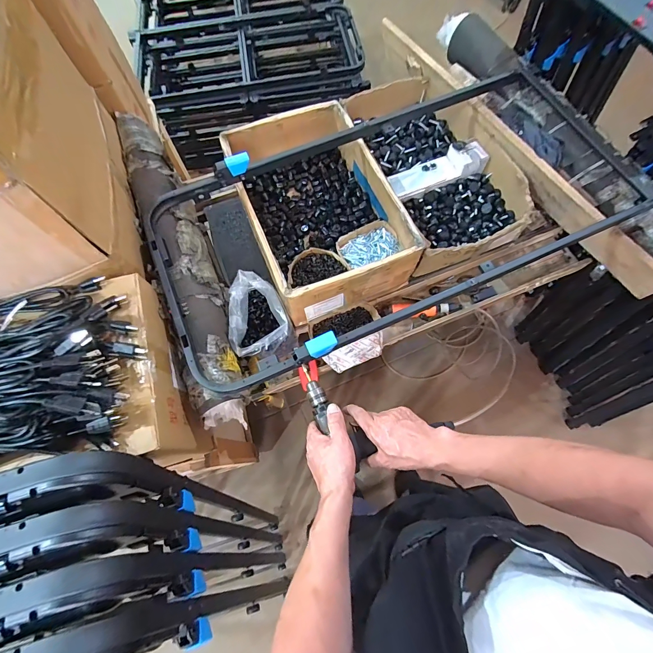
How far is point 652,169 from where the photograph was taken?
2.930 feet

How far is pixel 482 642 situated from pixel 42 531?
49.3cm

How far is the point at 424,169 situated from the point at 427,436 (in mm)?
775

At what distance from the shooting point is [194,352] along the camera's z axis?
65.2 cm

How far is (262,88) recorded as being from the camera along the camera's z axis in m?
1.48

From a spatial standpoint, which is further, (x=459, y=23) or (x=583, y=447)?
(x=459, y=23)

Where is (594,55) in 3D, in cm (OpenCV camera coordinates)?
(90.5, -91.6, 113.3)

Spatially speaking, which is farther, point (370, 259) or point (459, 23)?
point (459, 23)

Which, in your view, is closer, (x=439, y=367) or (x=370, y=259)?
(x=370, y=259)

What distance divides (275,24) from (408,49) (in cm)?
112.4

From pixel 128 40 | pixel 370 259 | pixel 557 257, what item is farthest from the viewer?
pixel 128 40

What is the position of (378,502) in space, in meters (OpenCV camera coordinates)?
(0.206, 0.691, 1.317)

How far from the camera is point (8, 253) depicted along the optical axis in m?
0.54

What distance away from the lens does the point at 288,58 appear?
1.88 m

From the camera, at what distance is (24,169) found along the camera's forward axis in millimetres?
474

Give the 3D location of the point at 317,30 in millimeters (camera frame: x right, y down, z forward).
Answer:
(-47, -1600, 1810)

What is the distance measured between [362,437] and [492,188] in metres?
0.83

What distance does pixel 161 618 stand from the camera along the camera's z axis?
18.81 inches

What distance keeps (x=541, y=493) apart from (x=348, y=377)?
1.13 meters

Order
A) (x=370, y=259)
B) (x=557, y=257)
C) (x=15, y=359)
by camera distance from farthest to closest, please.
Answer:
(x=557, y=257) > (x=370, y=259) > (x=15, y=359)

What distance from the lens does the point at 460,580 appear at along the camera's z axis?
275mm

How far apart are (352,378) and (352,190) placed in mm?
845

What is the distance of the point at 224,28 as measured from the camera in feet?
5.73
